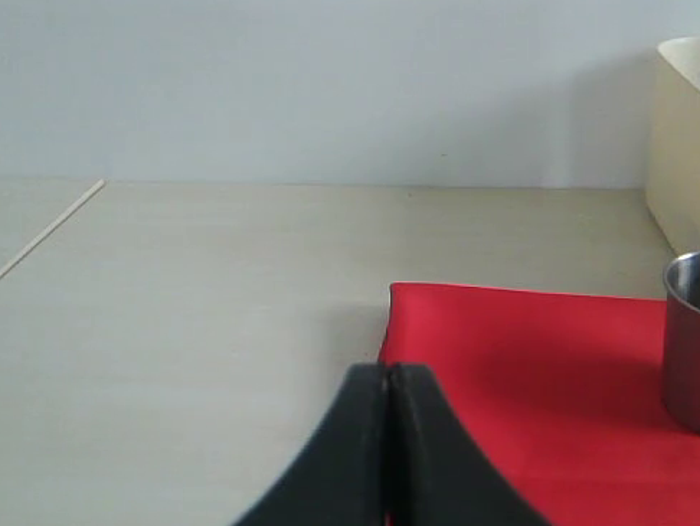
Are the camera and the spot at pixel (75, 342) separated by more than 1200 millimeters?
No
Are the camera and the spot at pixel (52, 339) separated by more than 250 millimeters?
Yes
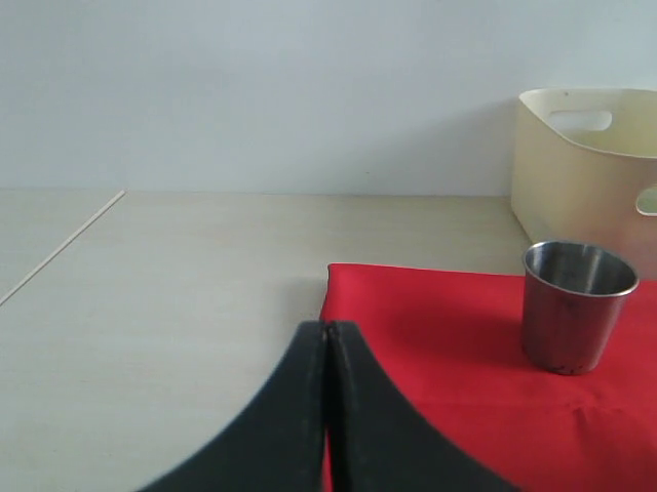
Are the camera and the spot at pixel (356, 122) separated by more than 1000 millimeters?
No
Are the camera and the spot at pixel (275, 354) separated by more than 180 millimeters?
Yes
